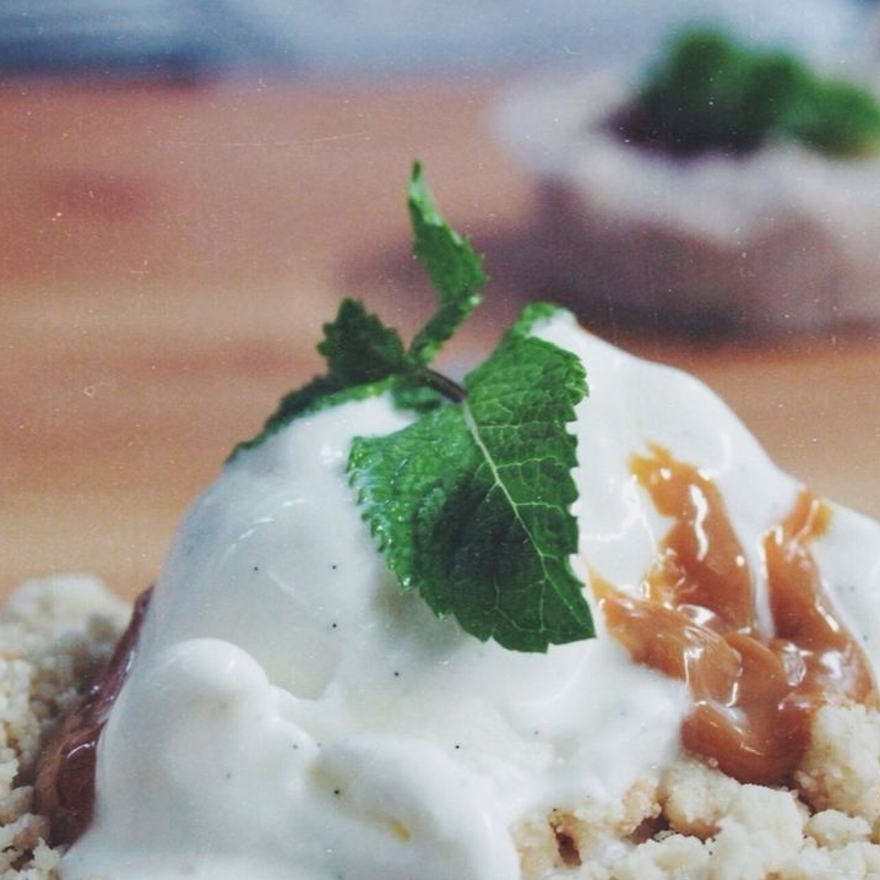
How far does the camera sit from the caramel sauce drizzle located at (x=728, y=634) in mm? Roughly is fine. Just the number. 194
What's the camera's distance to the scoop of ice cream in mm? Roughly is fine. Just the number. 184
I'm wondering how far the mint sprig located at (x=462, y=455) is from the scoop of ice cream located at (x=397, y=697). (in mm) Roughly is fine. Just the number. 21
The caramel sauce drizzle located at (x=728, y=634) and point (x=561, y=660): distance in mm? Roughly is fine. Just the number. 14
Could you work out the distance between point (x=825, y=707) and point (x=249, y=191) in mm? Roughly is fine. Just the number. 119
